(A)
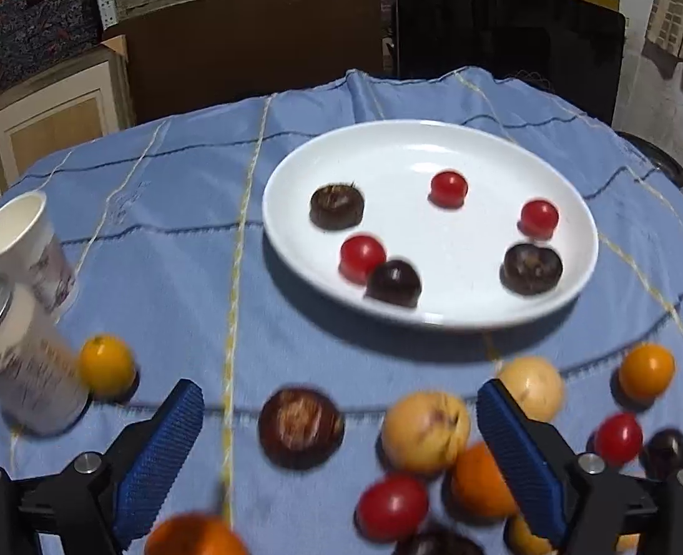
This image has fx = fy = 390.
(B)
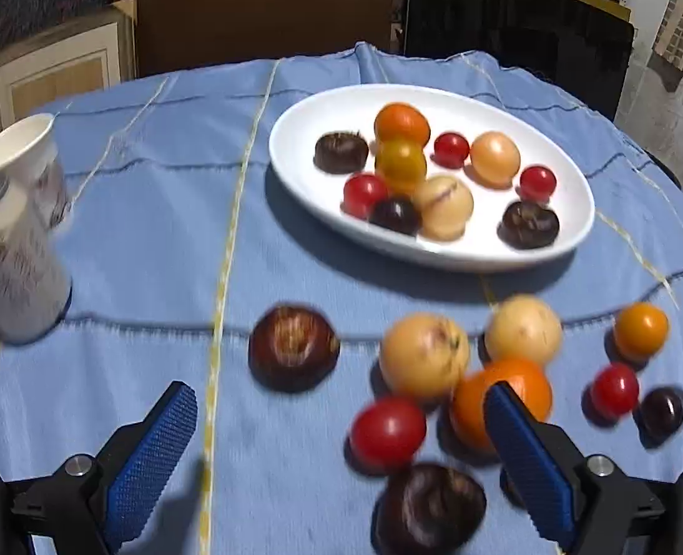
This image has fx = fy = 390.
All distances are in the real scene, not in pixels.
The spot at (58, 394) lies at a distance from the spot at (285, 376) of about 12.9 centimeters.
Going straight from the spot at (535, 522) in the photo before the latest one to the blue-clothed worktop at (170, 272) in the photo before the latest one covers 27.7 centimeters.
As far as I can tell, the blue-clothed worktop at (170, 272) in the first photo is 27.3 centimeters from the camera.
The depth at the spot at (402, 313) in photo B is 20.9 centimeters.
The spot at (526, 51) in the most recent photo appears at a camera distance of 106.0 centimeters.
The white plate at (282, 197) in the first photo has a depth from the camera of 28.6 centimeters.
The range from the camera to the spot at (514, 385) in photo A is 17.1 centimeters.
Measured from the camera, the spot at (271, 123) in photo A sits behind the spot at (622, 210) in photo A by 15.6 centimeters.
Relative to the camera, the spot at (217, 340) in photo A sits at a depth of 23.0 centimeters.
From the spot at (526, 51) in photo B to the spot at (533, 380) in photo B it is 136.3 centimeters.
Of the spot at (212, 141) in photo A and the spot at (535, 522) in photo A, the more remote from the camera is the spot at (212, 141) in photo A.
